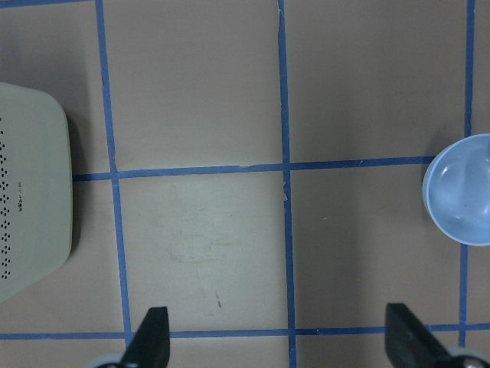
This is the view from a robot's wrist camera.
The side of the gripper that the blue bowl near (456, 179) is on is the right.
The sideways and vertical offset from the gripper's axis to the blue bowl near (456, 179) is 262 mm right and 30 mm up.
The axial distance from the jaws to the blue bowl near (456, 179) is 315 mm.
